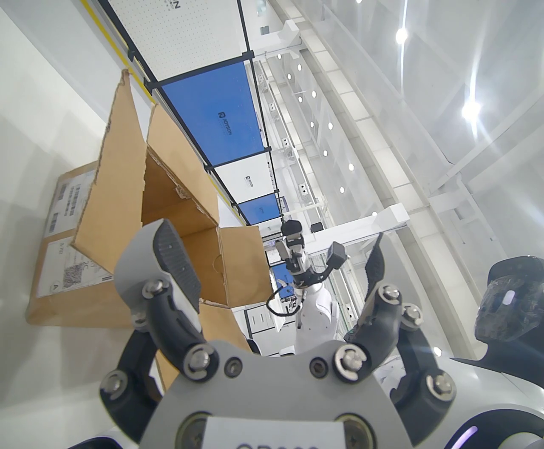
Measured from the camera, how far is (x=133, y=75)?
1803 mm

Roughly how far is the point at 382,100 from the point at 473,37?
86.97 inches

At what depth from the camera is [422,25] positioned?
3112 millimetres

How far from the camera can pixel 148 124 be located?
192.8 cm

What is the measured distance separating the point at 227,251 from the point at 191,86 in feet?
7.96

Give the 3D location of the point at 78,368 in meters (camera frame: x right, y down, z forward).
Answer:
(-0.282, 0.202, 0.261)

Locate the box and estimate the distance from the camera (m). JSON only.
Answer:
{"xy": [119, 170], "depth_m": 0.180}

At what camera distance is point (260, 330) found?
3.19 metres

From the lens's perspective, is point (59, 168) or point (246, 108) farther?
point (246, 108)

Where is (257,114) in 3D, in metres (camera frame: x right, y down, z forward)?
(-0.275, -1.508, 2.738)

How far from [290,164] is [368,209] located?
2.84 metres

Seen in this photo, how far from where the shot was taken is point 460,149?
3.56 metres

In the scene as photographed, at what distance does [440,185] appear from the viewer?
4135mm

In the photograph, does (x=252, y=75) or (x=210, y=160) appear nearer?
(x=252, y=75)

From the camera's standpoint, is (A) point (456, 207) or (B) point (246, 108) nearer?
(B) point (246, 108)

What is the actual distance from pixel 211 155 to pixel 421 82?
13.760 feet

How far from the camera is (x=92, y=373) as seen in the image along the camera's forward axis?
27.7 centimetres

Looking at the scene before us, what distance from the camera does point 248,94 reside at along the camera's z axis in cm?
244.7
